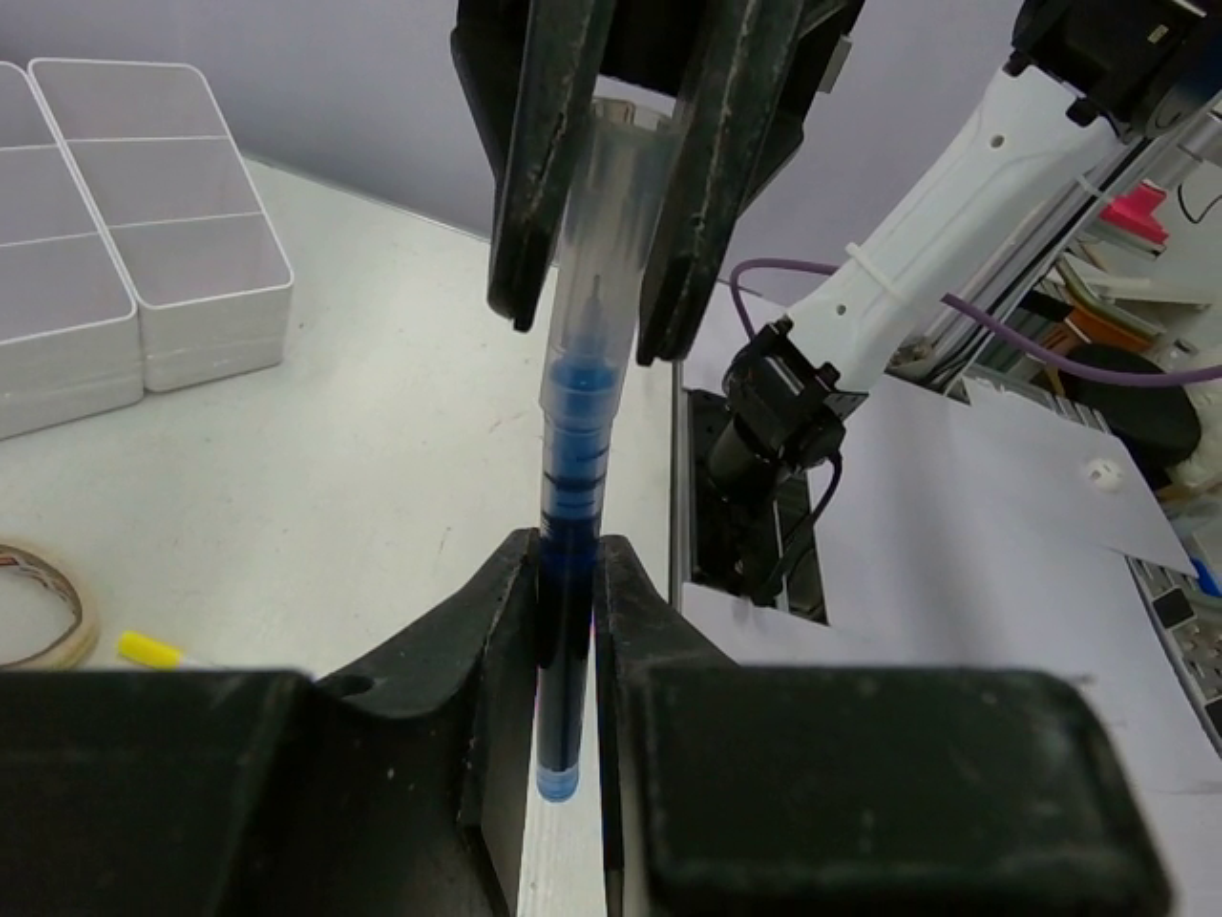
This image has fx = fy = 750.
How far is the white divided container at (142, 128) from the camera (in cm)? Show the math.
Actual span ≈ 19.7 cm
Opposite edges: (120, 61), (235, 373)
Span in pixels = √((235 − 120)² + (373 − 61)²) = 333 px
Depth = focal length × actual span / span in pixels = 750 × 19.7 / 333 = 44.4 cm
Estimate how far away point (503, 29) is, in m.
0.12
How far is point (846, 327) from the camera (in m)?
0.46
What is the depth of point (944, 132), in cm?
66.9
